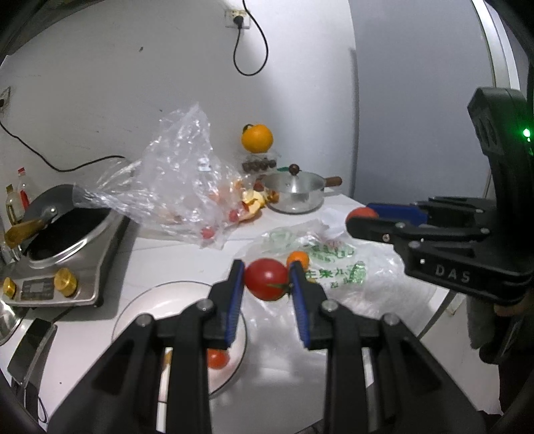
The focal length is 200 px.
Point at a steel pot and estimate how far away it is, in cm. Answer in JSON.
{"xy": [295, 192], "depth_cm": 47.3}
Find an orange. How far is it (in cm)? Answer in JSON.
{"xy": [256, 139], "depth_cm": 56.8}
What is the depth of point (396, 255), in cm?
31.1
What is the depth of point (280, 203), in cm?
48.8
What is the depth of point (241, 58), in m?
0.543
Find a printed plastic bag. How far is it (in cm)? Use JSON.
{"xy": [180, 190], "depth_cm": 37.0}
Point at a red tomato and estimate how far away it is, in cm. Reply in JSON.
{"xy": [266, 276], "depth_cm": 11.0}
